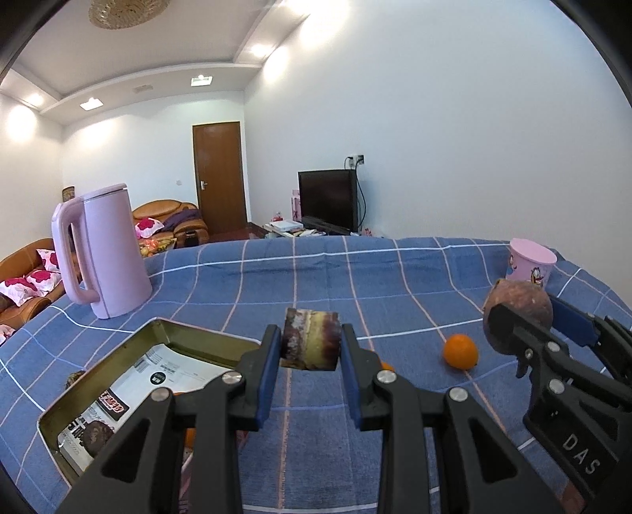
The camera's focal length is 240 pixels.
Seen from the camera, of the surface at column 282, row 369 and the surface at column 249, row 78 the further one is the surface at column 249, row 78.
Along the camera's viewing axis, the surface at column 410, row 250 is 390 millimetres out.
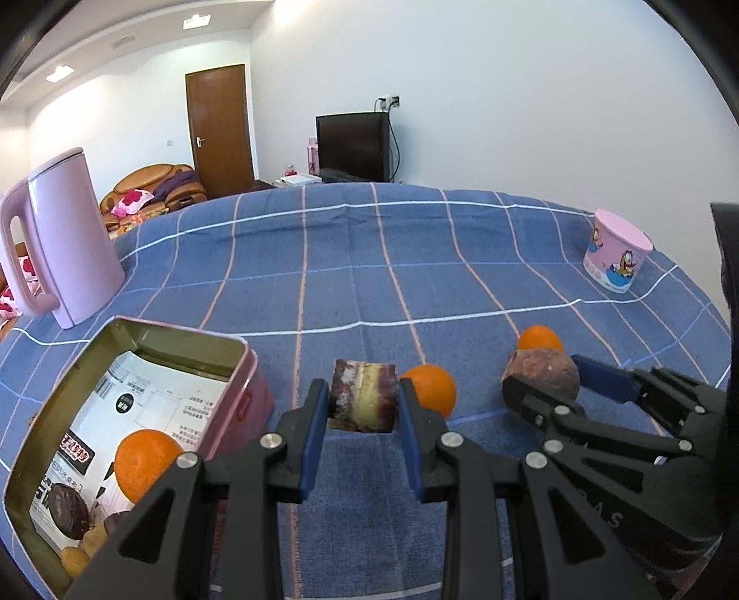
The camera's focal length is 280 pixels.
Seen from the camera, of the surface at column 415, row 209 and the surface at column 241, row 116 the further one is the surface at column 241, row 116.
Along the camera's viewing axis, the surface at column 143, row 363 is 182 millimetres out.
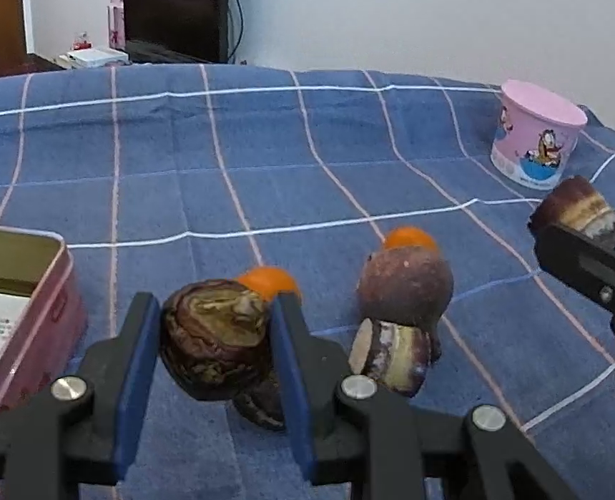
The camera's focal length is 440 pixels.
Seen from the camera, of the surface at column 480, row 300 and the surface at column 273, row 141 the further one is the surface at column 273, row 141.
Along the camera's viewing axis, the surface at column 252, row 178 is 347 millimetres out.
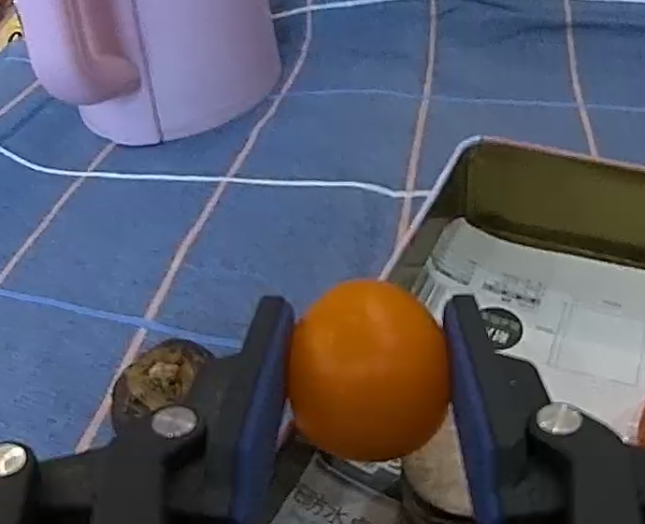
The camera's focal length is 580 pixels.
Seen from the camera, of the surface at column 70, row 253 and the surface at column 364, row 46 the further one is the surface at column 364, row 46.
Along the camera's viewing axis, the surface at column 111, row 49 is 267 millimetres out.
